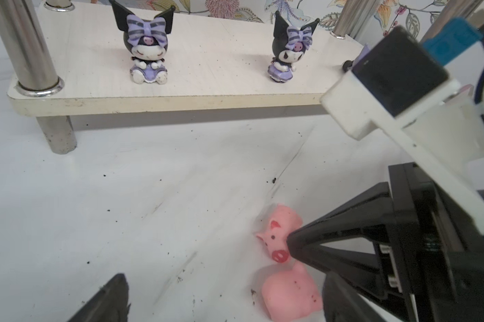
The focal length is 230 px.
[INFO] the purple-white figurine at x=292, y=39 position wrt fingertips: right by 7.0cm, up by 8.0cm, forward by 19.5cm
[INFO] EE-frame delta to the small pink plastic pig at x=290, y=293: right by 4.7cm, down by 6.8cm, forward by 4.4cm
